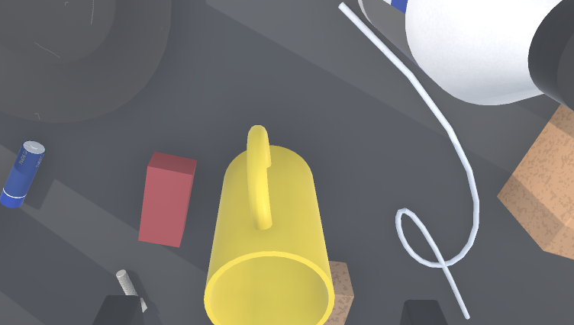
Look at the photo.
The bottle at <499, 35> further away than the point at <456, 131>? no
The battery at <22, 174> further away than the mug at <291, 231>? yes
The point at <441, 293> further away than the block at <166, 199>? yes
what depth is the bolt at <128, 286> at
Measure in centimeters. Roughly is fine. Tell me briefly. In this image, the depth of the bolt at <128, 286> is roughly 34 cm.
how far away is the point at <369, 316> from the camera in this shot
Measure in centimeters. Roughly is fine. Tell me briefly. Relative to the camera, the point at <369, 316> sits at a depth of 38 cm.
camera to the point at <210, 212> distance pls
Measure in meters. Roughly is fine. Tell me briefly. The point at <210, 212> lies at roughly 0.32 m from the camera.
